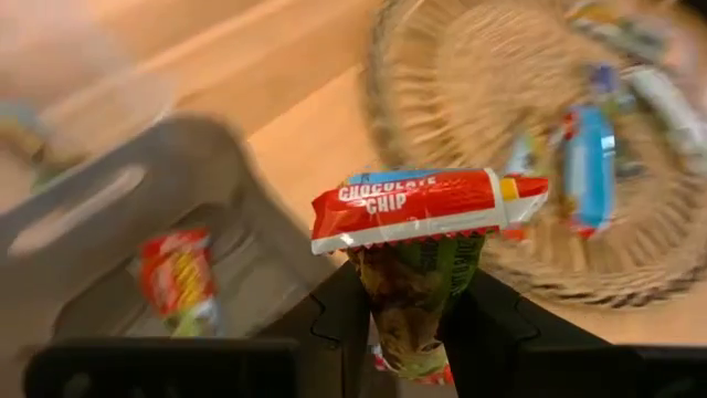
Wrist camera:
I'd like the distance from the camera to the granola bar at pixel x=425, y=205. Answer in cm. Round it.
6cm
For a 3cm opening, is the granola bar at pixel x=425, y=205 narrow enough?
yes
Need the granola bar at pixel x=425, y=205's length. Answer in cm. Round it.
4cm
